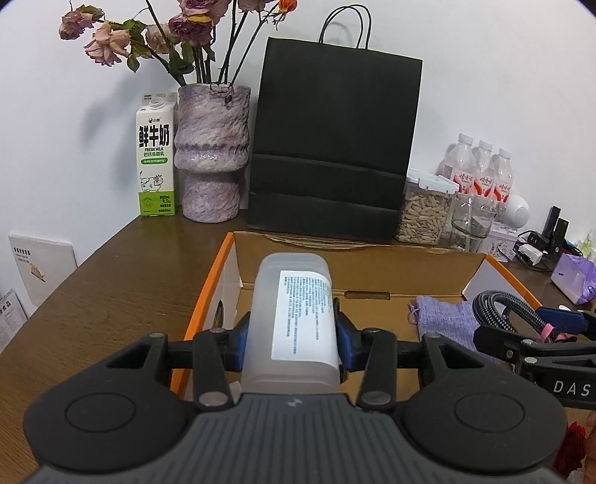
The range from the camera to the point at (237, 362) is 10cm.
The range from the camera to the point at (425, 103) is 47cm.
The range from the camera to the point at (428, 165) is 53cm.
The range from the camera to the point at (390, 380) is 7cm.
The range from the camera to the point at (268, 160) is 43cm.
